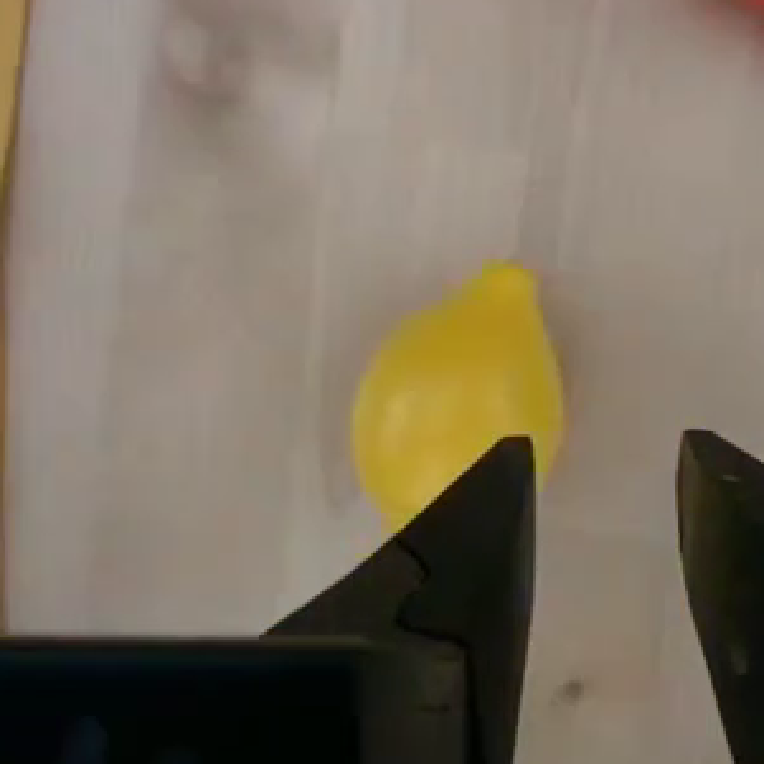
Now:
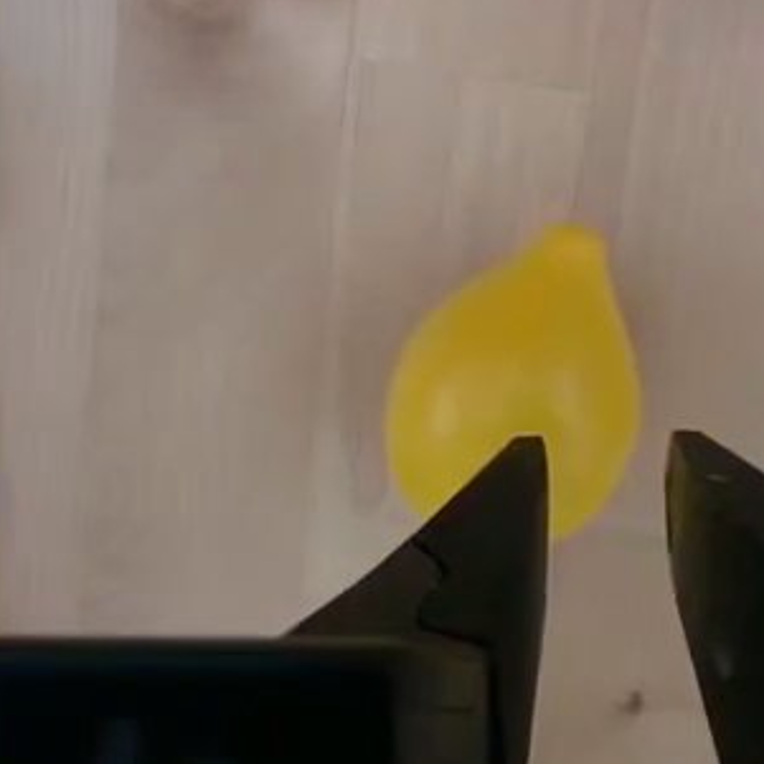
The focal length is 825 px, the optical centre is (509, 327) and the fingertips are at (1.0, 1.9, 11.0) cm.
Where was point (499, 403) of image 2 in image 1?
[445, 415]
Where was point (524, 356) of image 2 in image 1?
[465, 375]
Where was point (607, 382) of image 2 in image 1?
[533, 392]
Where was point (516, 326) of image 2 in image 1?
[458, 345]
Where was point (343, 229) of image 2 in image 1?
[321, 269]
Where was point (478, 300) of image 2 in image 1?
[428, 325]
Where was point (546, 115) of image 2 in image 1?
[493, 171]
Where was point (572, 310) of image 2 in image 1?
[505, 333]
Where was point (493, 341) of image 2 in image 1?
[438, 358]
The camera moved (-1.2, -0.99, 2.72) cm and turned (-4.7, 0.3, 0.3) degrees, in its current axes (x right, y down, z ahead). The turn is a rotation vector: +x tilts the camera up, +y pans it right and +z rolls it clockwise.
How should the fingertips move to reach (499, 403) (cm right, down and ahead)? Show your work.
Same point in image 1: (445, 415)
Lens distortion: small
With the camera's turn undone = (445, 415) rotated by (4.7, -0.3, -0.3) degrees = (441, 347)
Disparity in x = 441 − 499 = -58 px
Pixels from centre = 441 − 509 = -68 px
Depth = (focal length × move right − pixels from centre × move ahead) / disparity = (825 × (-1.2) − (-68) × 2.72) / (-58) = (-990 − (-184.96)) / (-58) = -805.04 / (-58) = 13.9 cm
Right of the camera = (x − centre x) × depth / focal length = (499 − 509) × 13.9 / 825 = -0.2 cm
Down from the camera = (y − centre y) × depth / focal length = (403 − 327) × 13.9 / 825 = 1.3 cm
From the fingertips = (right, down, depth) − fingertips = (-0.2, 1.3, 13.9) − (1.0, 1.9, 11.0) = (-1.2, -0.6, 2.9) cm
Between the fingers? no
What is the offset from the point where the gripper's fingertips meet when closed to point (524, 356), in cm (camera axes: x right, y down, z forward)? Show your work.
Same point in image 1: (465, 375)
Lens distortion: small
With the camera's turn undone = (465, 375) rotated by (4.7, -0.3, -0.3) degrees = (461, 308)
Disparity in x = 461 − 524 = -63 px
Pixels from centre = 461 − 509 = -48 px
Depth = (focal length × move right − pixels from centre × move ahead) / disparity = (825 × (-1.2) − (-48) × 2.72) / (-63) = (-990 − (-130.56)) / (-63) = -859.44 / (-63) = 13.6 cm
Right of the camera = (x − centre x) × depth / focal length = (524 − 509) × 13.6 / 825 = 0.2 cm
Down from the camera = (y − centre y) × depth / focal length = (356 − 327) × 13.6 / 825 = 0.5 cm
From the fingertips = (right, down, depth) − fingertips = (0.2, 0.5, 13.6) − (1.0, 1.9, 11.0) = (-0.8, -1.4, 2.6) cm
Between the fingers? no
